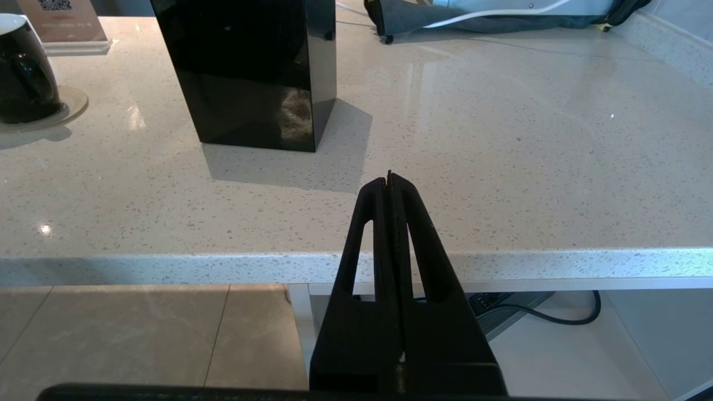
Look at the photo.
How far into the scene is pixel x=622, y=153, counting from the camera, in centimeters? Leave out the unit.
39
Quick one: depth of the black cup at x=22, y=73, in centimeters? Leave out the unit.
38
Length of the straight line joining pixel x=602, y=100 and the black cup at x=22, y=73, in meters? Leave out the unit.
0.69
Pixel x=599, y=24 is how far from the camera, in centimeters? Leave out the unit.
70
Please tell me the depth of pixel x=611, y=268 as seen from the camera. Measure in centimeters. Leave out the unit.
31
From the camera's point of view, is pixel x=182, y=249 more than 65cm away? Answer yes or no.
No
